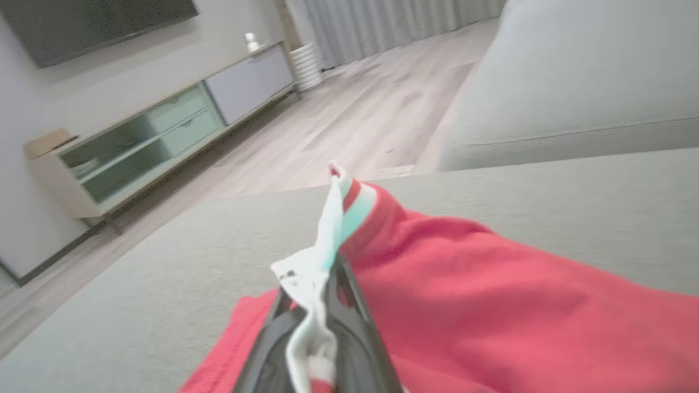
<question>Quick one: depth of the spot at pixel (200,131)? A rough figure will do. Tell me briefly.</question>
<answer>Roughly 2.2 m.</answer>
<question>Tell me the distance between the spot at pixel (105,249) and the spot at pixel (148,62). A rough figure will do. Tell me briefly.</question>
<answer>approx 1.3 m</answer>
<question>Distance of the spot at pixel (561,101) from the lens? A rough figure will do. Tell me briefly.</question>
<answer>Maybe 0.5 m.</answer>
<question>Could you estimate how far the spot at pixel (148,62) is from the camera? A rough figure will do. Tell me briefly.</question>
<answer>About 2.3 m.</answer>
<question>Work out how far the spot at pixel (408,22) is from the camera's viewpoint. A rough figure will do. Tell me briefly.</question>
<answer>The depth is 3.5 m.</answer>
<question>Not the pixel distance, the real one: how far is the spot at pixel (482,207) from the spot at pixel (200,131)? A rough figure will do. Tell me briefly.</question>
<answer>My estimate is 2.3 m.</answer>
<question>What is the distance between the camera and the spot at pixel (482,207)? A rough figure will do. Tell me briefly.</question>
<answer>Its depth is about 0.3 m.</answer>
